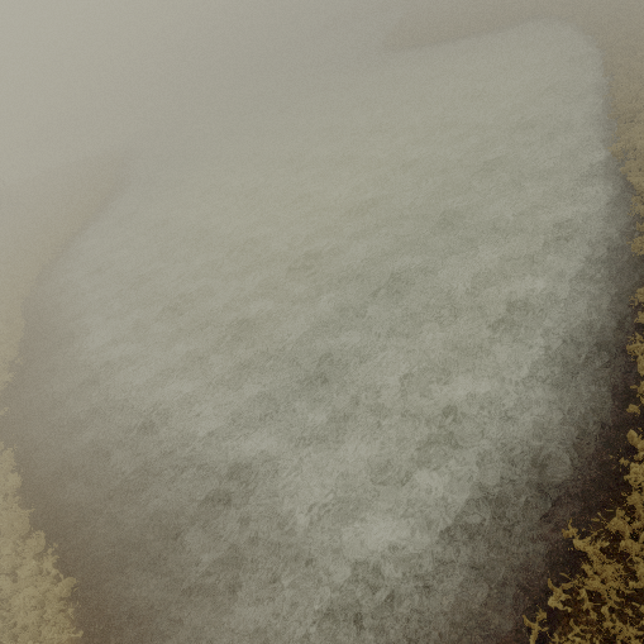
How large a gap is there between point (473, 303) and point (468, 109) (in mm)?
20005

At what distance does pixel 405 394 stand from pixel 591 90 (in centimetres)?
2403

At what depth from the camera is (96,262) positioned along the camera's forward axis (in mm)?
28273

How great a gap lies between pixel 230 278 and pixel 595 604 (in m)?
18.9

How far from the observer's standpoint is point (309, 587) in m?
10.5

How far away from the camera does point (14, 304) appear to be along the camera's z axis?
87.4 ft

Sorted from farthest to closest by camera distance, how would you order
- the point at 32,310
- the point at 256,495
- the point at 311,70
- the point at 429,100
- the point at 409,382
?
1. the point at 311,70
2. the point at 429,100
3. the point at 32,310
4. the point at 409,382
5. the point at 256,495

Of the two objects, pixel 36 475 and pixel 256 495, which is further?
pixel 36 475

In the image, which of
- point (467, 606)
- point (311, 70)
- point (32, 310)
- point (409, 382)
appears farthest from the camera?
point (311, 70)

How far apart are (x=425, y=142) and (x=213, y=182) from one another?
679 inches

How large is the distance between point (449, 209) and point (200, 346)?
14033 mm

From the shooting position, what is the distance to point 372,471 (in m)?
12.2

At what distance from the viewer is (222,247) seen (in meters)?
24.8

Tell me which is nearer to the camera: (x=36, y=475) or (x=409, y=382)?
(x=409, y=382)

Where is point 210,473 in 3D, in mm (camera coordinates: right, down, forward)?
(-3701, 5007, 13655)

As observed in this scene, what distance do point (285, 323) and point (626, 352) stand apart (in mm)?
12248

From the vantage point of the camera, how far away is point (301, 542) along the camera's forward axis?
11.4m

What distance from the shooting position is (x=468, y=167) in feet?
74.9

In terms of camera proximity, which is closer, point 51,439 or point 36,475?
point 36,475

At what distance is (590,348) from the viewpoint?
12646mm
